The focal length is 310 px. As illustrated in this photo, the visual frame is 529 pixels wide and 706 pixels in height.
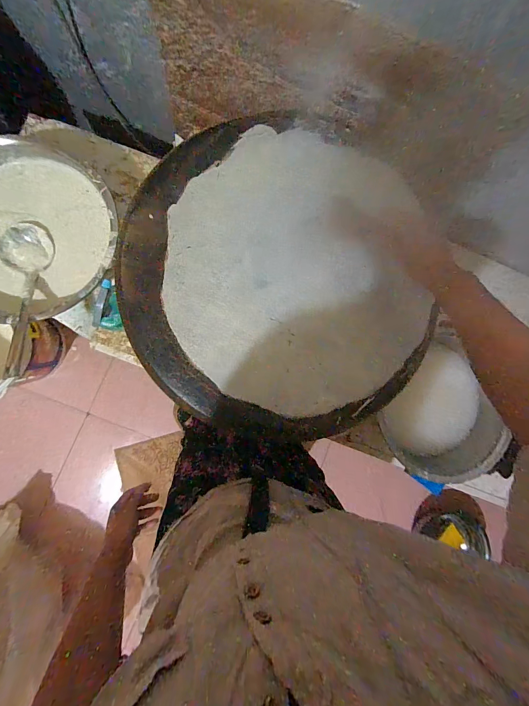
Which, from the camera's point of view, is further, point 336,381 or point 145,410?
point 145,410

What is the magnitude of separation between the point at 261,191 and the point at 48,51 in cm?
63.3

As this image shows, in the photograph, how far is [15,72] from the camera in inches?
23.81

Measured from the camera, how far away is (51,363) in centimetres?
119.2

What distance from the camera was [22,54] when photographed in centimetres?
59.3

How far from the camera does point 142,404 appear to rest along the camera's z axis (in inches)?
53.42

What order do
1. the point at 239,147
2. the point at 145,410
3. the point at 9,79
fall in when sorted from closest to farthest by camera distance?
the point at 239,147 < the point at 9,79 < the point at 145,410

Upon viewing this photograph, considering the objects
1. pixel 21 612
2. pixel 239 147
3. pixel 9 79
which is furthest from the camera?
pixel 21 612

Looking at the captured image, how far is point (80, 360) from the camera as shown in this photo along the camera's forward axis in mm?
1271

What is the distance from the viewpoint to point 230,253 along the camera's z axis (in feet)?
1.602

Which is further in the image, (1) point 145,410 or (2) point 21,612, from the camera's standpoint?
(1) point 145,410

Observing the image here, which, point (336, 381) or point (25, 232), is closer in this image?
point (336, 381)

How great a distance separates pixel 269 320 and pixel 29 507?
4.087 ft

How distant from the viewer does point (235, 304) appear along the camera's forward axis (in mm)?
488

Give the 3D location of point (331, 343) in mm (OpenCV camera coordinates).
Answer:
(111, -19, 521)

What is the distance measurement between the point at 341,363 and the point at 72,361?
1.173 metres

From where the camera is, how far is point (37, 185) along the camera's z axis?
0.647 m

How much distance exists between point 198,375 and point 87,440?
42.01 inches

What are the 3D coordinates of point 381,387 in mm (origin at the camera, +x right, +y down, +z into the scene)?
(197, 55, 540)

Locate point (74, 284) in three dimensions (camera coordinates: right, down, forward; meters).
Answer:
(-0.442, -0.163, 0.691)

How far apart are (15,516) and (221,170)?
1.327 m

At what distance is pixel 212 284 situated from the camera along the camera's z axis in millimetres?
481

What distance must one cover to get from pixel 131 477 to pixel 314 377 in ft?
3.555
